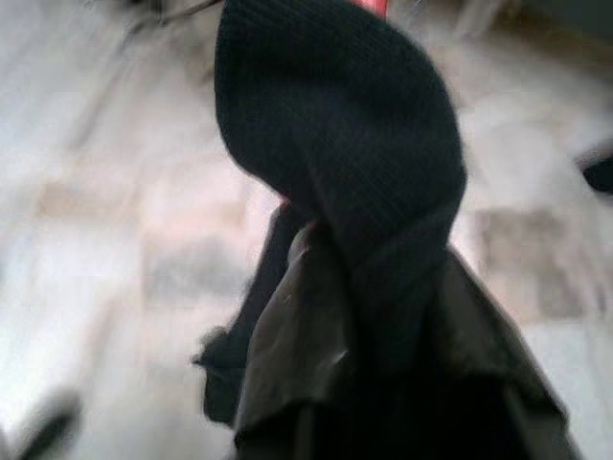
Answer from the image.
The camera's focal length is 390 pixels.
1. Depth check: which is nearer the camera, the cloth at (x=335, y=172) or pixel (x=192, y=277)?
the cloth at (x=335, y=172)
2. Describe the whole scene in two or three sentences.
A dark, ribbed piece of fabric is held up close to the camera by a dark gripper at the bottom of the view. Behind it is a blurry, pale tiled floor with some pinkish and greyish patches. A bit of something red shows at the top, and there are dark blurred shapes near the edges.
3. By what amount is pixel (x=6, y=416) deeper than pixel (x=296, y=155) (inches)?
23.4 inches
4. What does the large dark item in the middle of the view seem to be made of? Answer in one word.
Fabric
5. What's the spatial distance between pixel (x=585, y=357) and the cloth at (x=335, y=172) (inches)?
39.5 inches
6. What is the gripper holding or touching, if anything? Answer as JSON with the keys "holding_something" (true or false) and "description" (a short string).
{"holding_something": true, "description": "dark ribbed fabric item"}
